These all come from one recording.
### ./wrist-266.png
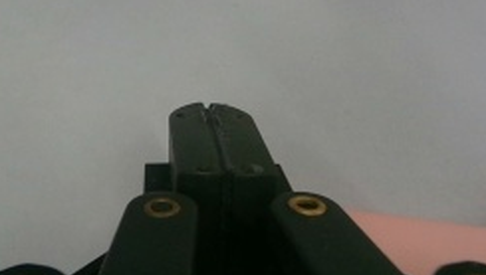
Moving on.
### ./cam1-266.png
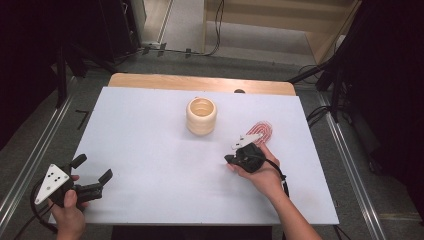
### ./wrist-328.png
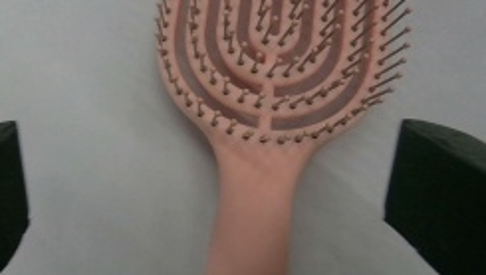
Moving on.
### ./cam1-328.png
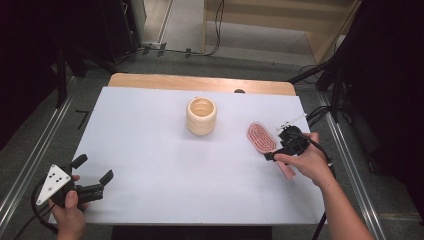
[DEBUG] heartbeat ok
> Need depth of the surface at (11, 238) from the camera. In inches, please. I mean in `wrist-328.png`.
3.2
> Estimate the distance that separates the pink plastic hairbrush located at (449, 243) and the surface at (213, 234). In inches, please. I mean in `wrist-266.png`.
2.5
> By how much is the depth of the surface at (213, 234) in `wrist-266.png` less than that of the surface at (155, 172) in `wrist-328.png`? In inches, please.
2.2
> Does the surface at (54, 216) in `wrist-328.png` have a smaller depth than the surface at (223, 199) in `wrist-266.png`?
No
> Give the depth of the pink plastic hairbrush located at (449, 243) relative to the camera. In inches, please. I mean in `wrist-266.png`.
4.5
